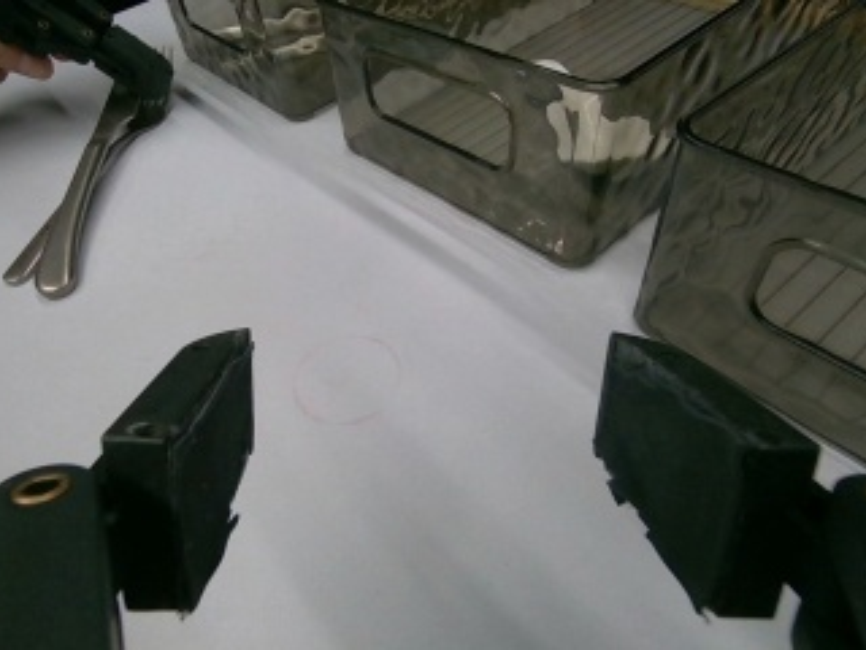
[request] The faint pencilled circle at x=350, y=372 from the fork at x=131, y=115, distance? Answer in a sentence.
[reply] I get 24.0 centimeters.
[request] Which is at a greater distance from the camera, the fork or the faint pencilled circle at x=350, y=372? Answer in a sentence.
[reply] I'd go with the fork.
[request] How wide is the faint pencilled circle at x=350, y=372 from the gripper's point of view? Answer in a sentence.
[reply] My estimate is 3.8 centimeters.
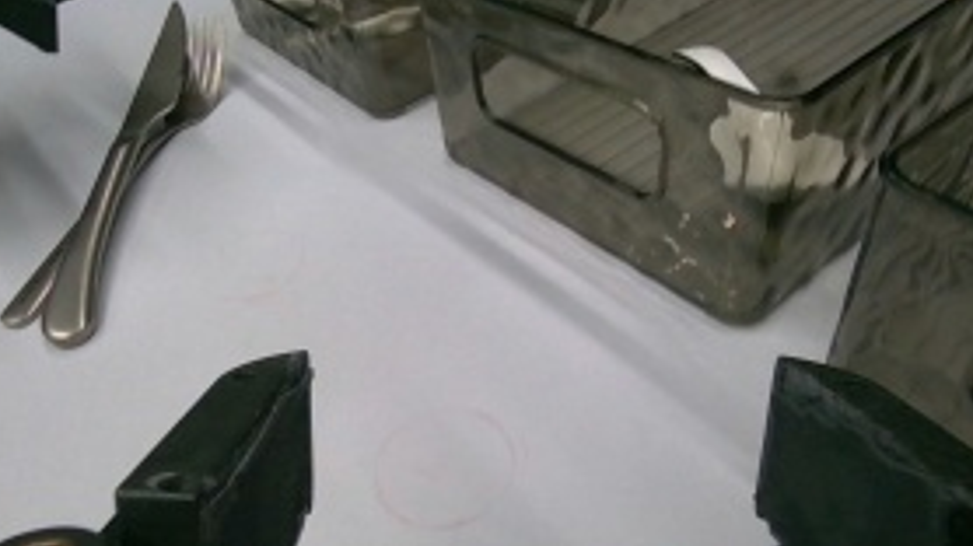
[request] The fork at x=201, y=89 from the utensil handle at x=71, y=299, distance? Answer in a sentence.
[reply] I get 15.0 centimeters.
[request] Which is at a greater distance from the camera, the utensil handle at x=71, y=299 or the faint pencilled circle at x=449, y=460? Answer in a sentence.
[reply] I'd go with the utensil handle.
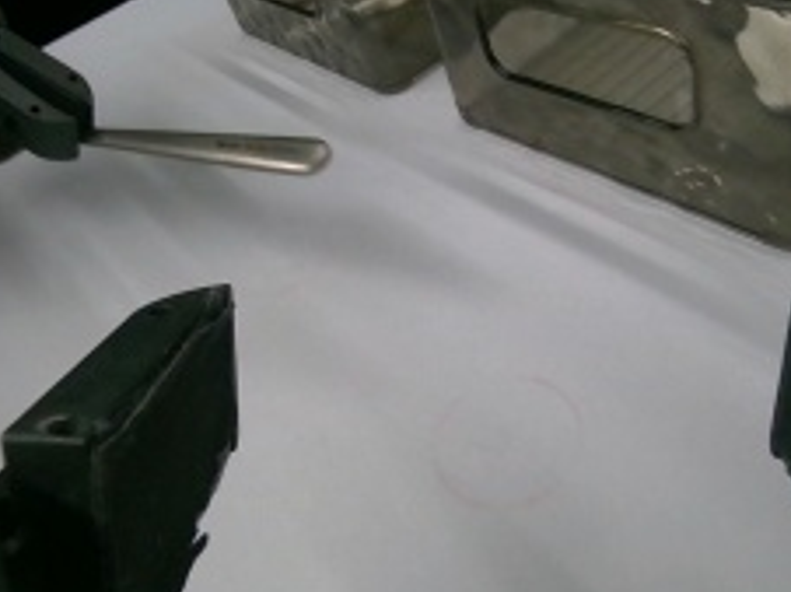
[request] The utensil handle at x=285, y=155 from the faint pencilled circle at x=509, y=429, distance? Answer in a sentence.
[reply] I get 9.8 centimeters.
